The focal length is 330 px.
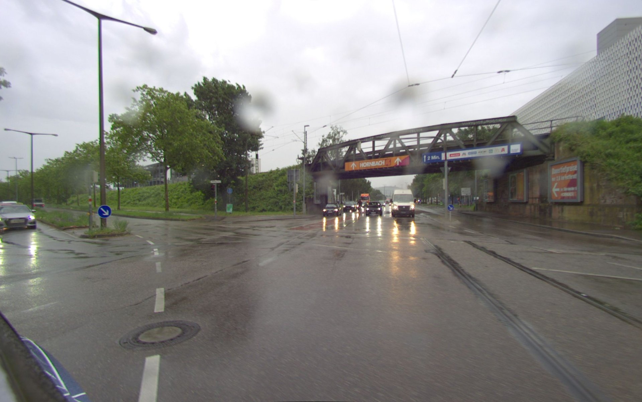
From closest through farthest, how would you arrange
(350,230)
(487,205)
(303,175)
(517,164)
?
(350,230), (517,164), (487,205), (303,175)

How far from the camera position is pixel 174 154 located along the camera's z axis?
32.5 meters

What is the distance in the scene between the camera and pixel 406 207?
29.7 m

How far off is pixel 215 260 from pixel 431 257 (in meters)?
24.0

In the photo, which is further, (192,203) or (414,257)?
(192,203)

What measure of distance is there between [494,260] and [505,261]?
0.23m

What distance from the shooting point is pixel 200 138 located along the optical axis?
37475mm

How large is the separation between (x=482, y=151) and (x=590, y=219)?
36.1 ft

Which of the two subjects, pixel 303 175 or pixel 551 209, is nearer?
pixel 551 209

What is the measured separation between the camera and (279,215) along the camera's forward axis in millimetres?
35765

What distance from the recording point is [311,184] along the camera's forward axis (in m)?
44.5

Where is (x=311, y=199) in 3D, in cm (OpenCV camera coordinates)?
(-63, -1, 4175)

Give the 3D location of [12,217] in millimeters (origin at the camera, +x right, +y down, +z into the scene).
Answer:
(-17608, 1012, 19369)

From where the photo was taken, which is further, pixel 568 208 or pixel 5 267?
pixel 568 208

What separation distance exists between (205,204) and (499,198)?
41.8m

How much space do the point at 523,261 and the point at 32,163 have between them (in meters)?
53.8

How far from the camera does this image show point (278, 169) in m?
49.1

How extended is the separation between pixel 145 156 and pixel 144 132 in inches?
266

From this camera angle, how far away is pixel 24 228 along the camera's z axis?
1953 centimetres

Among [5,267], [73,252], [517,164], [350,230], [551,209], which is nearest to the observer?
[5,267]

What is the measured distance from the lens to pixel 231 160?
138 ft

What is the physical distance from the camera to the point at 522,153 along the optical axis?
27.5m

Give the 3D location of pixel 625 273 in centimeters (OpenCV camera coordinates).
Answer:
(626, 145, 676)
